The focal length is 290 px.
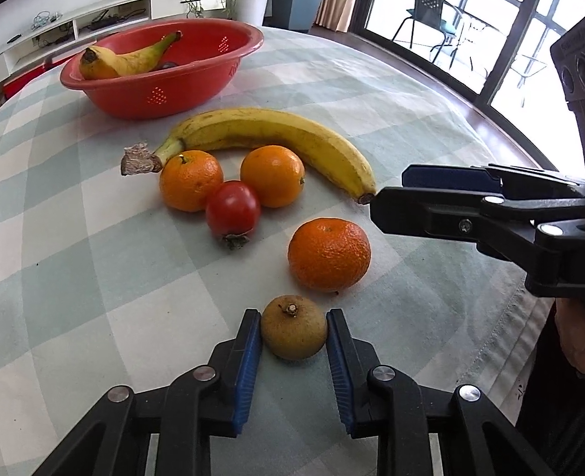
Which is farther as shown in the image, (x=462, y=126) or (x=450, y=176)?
(x=462, y=126)

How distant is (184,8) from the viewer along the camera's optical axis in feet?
4.233

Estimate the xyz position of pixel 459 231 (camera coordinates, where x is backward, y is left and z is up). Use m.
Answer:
(-0.087, -0.057, 0.003)

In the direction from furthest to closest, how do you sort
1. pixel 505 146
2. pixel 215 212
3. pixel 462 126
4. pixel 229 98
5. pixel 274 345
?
pixel 505 146 → pixel 462 126 → pixel 229 98 → pixel 215 212 → pixel 274 345

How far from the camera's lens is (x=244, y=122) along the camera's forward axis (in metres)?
0.177

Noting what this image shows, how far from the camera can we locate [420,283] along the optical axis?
15.2 centimetres

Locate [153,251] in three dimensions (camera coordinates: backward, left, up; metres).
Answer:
(-0.141, 0.074, -0.007)

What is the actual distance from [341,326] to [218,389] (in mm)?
53

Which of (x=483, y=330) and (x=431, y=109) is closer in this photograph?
(x=483, y=330)

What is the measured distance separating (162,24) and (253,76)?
0.138m

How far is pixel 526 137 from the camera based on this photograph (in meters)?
1.412

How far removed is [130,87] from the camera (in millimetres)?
160

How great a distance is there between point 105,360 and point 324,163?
0.165 meters

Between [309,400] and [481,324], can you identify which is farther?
[481,324]

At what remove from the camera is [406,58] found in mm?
1937

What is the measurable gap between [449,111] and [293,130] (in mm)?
251

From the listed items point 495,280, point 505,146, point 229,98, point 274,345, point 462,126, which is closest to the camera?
point 274,345

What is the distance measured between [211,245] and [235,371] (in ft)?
0.272

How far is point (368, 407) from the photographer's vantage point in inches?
2.61

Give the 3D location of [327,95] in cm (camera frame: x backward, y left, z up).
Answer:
(-26.7, -3.6, 14.6)

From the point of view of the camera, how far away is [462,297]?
0.489 feet

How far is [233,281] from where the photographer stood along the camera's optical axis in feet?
0.457

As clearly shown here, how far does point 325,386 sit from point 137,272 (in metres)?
0.108
